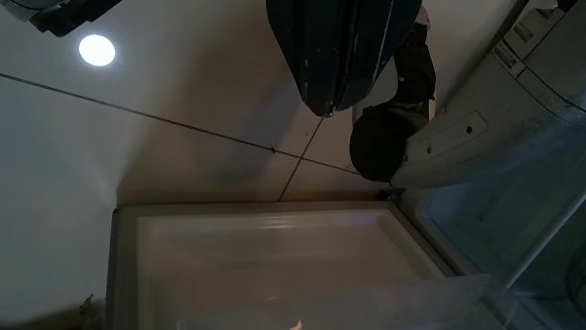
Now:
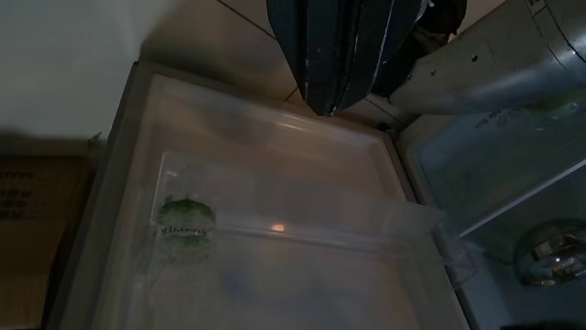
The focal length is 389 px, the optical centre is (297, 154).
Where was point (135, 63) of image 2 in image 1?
[115, 212]
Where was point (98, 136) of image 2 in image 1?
[90, 299]
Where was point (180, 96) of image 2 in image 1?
[170, 231]
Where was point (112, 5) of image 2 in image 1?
[77, 163]
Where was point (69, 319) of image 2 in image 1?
out of view
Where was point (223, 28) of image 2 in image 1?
[197, 151]
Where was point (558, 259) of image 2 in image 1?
out of view
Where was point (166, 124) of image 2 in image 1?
[163, 271]
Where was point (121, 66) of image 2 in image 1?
[100, 220]
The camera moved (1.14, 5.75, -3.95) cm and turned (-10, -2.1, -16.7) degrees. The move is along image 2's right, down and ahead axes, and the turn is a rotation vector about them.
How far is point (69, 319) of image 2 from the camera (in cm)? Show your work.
In image 1: out of view, so can't triangulate
Depth by eye: about 36.1 cm
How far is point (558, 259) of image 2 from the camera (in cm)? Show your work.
In image 1: out of view, so can't triangulate
Depth by eye: about 68.8 cm
